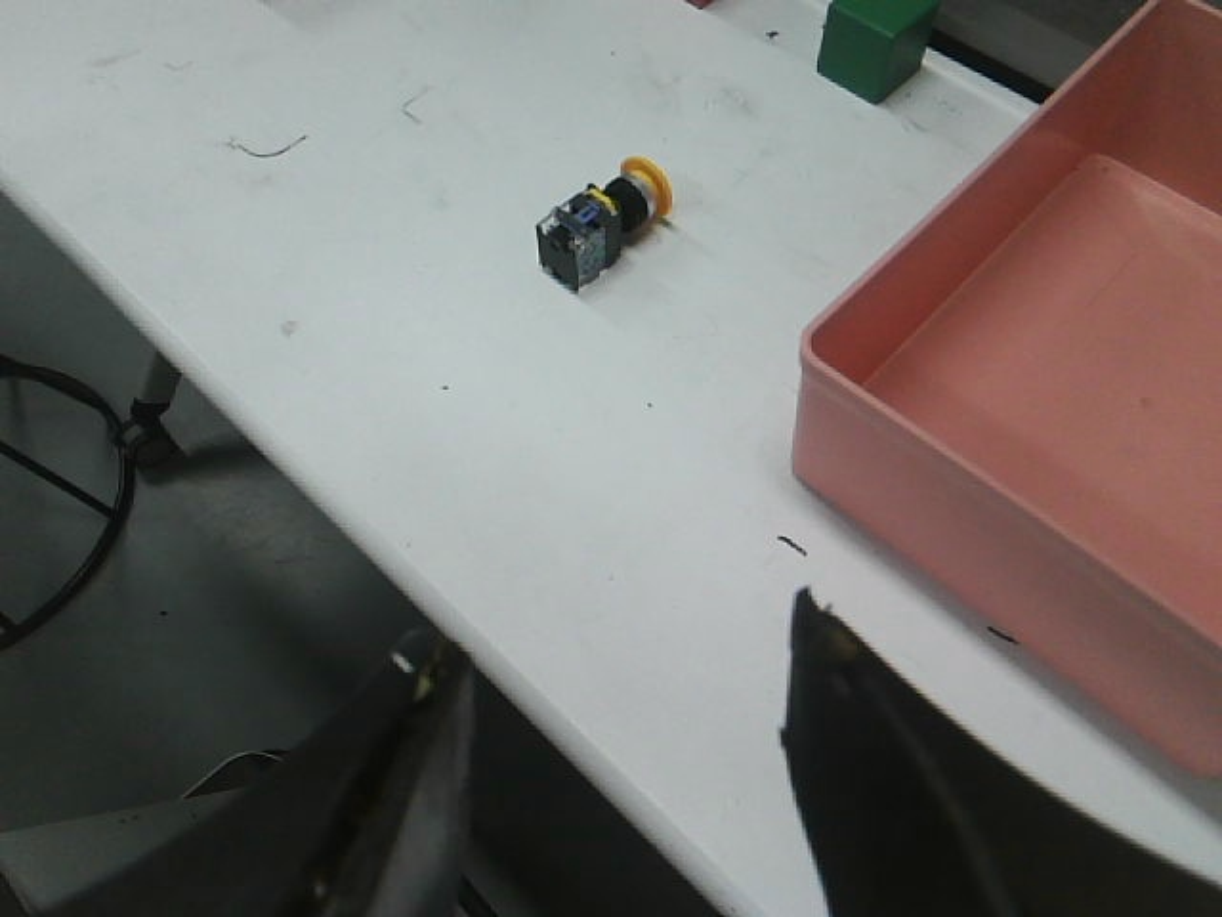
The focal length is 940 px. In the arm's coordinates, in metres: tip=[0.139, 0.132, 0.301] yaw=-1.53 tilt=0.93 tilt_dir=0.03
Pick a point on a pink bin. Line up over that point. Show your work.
Pink bin: at (1012, 402)
Going straight down, the gripper lands: below the image
Gap right in the image ≈ 0.197 m
Gap up in the image ≈ 0.231 m
Image right, in the arm's axes = (cos(yaw), sin(yaw)) = (cos(-1.53), sin(-1.53)) = (0.041, -0.999)
Image up, in the arm's axes = (-sin(yaw), cos(yaw)) = (0.999, 0.041)
Move = gap right × image right + gap up × image up = 0.197 × (0.041, -0.999) + 0.231 × (0.999, 0.041) = (0.239, -0.187) m
New position = tip + move = (0.139, 0.132) + (0.239, -0.187) = (0.378, -0.055) m
Distance to move = √(0.239² + (-0.187)²) = 0.303 m
Lined up already (within 0.02 m)? 0.303 ≥ 0.02, so no
